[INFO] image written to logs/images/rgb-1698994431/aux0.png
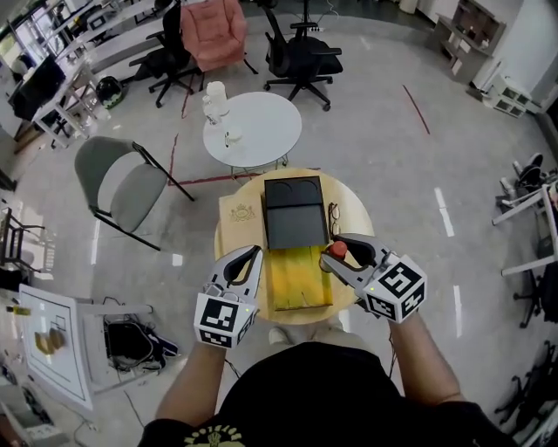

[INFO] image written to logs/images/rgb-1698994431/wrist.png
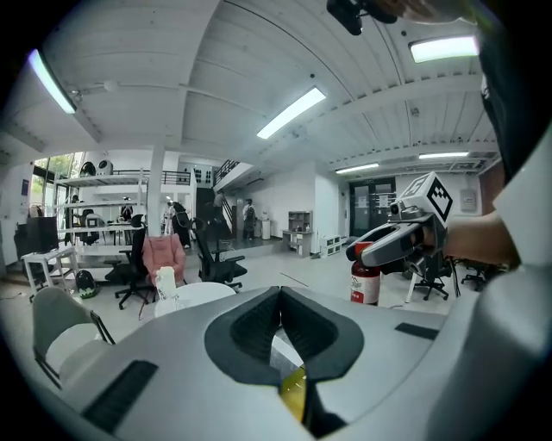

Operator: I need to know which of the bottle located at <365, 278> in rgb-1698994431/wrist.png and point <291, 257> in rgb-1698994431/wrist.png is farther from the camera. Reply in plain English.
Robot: Measured from the camera, the farther of the bottle located at <365, 278> in rgb-1698994431/wrist.png and point <291, 257> in rgb-1698994431/wrist.png is point <291, 257> in rgb-1698994431/wrist.png.
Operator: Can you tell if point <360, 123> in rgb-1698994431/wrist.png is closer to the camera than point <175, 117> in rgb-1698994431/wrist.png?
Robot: No.
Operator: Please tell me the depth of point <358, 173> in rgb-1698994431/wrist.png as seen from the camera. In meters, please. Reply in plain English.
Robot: The distance from the camera to point <358, 173> in rgb-1698994431/wrist.png is 4.20 m.
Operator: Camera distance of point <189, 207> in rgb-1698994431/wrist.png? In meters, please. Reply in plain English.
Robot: Point <189, 207> in rgb-1698994431/wrist.png lies at roughly 4.86 m from the camera.
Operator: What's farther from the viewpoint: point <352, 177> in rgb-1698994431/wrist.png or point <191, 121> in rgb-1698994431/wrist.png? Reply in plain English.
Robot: Of point <352, 177> in rgb-1698994431/wrist.png and point <191, 121> in rgb-1698994431/wrist.png, the one farther from the camera is point <352, 177> in rgb-1698994431/wrist.png.
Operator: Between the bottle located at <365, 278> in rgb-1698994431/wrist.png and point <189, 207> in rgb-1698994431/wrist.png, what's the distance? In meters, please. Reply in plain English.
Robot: A straight line from the bottle located at <365, 278> in rgb-1698994431/wrist.png to point <189, 207> in rgb-1698994431/wrist.png would be 6.16 m long.
